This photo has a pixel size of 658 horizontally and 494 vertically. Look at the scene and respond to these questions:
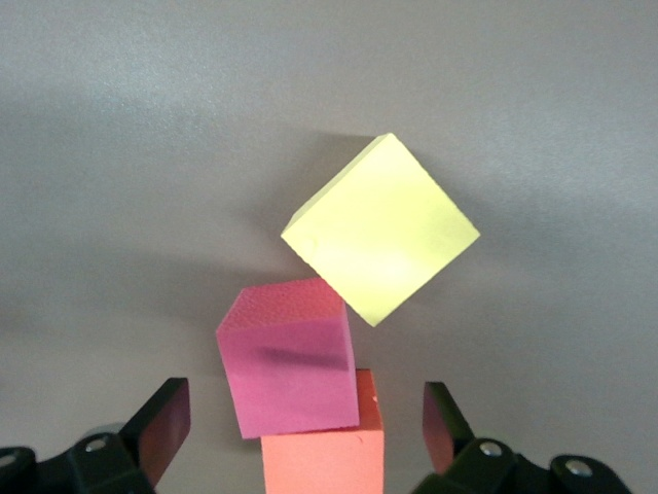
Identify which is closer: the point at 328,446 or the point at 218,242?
the point at 328,446

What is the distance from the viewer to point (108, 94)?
0.214m

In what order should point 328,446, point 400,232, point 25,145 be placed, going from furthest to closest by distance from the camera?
1. point 25,145
2. point 328,446
3. point 400,232

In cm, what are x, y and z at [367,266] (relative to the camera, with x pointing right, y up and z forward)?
(1.5, -0.6, 17.5)

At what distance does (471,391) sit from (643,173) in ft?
0.537

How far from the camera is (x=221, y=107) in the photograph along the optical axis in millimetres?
216

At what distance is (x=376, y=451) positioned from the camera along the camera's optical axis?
19.9 centimetres

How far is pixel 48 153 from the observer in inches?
8.72

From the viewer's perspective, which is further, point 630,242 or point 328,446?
point 630,242

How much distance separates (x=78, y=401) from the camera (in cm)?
25.9

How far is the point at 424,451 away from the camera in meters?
0.269

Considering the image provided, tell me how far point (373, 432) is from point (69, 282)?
19.8 centimetres

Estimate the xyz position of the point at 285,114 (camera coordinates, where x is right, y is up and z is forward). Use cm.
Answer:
(-2.6, 7.4, 21.7)

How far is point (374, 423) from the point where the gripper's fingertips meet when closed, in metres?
0.057

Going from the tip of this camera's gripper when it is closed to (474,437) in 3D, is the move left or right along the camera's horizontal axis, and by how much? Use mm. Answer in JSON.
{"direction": "right", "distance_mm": 52}

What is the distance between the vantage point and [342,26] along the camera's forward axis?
0.676 ft

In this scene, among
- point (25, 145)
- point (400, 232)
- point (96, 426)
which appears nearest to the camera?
point (400, 232)

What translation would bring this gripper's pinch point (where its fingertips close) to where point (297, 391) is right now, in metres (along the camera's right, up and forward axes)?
(-0.006, -0.005, 0.026)

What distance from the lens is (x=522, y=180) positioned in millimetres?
225

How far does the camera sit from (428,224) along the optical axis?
17.1 centimetres

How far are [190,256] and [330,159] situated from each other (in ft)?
0.329

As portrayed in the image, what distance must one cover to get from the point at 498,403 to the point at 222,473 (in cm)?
19.3

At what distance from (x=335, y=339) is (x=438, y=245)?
6.3 cm

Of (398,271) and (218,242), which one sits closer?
(398,271)

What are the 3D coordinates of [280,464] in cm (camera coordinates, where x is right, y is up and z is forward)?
(-2.7, -10.9, 20.2)

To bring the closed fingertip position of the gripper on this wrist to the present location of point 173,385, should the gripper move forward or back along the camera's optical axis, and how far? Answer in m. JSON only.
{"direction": "back", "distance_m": 0.023}
